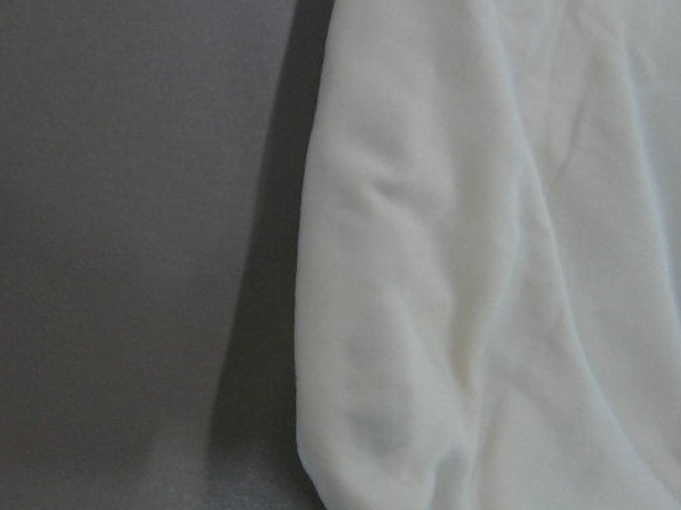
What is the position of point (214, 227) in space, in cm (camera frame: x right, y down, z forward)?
(-2.8, -0.6, 13.9)

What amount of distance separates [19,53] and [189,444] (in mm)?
90

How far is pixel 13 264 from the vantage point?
12.4 cm

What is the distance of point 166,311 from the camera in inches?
5.40

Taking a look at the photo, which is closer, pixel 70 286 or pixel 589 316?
pixel 70 286

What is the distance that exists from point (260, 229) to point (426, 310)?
4.4cm

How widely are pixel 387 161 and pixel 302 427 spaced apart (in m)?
0.065

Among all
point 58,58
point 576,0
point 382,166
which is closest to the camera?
point 58,58

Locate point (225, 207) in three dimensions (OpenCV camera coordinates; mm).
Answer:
(-26, -11, 140)

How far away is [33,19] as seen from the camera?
0.121 m

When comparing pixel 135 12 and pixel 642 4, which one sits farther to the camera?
pixel 642 4

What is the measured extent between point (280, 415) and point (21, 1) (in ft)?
0.345

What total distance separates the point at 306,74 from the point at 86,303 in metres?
0.071

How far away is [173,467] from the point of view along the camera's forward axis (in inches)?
5.56

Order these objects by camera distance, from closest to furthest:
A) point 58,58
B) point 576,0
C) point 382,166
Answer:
1. point 58,58
2. point 382,166
3. point 576,0

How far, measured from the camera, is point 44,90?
4.83 inches

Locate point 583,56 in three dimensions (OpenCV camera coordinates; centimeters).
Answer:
(6.9, -5.7, 17.2)

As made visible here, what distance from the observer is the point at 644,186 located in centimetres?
18.6

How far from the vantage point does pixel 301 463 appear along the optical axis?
0.505 ft

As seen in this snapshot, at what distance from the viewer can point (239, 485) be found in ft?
0.486

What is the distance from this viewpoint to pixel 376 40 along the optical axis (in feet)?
0.463

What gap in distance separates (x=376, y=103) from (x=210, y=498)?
3.94 inches
